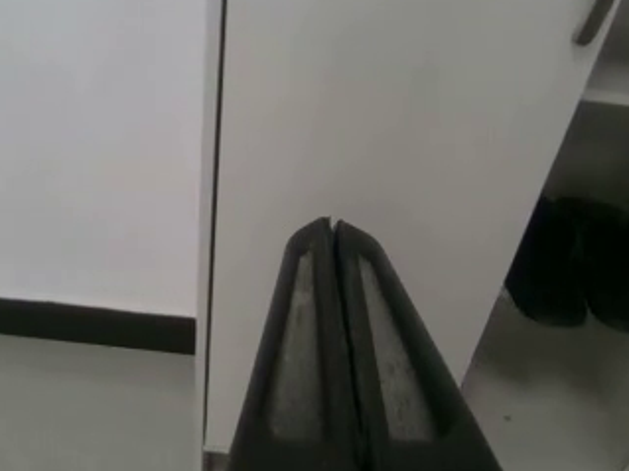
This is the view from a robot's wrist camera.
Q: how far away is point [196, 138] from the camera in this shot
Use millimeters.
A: 747
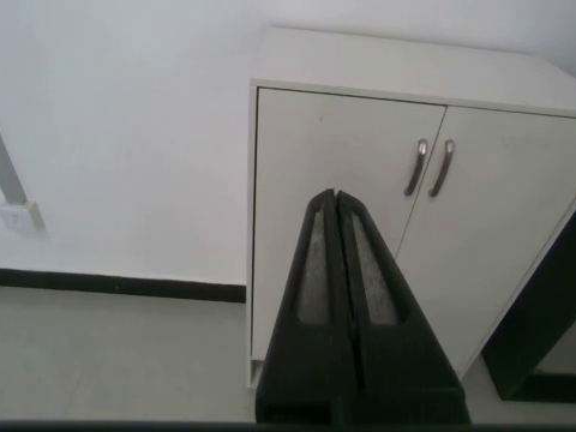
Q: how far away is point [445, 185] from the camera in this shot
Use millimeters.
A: 565
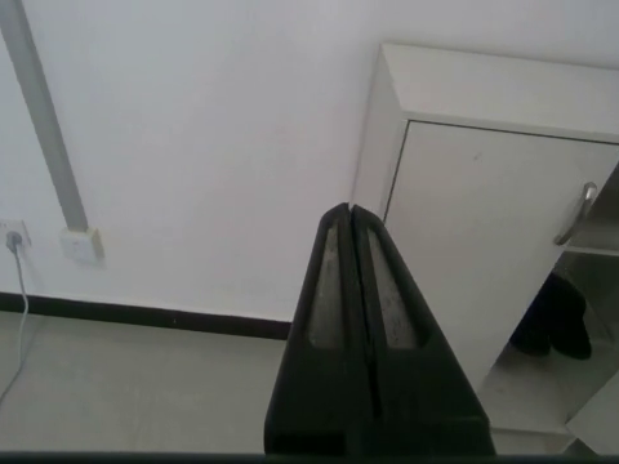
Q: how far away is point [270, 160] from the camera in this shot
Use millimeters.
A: 782
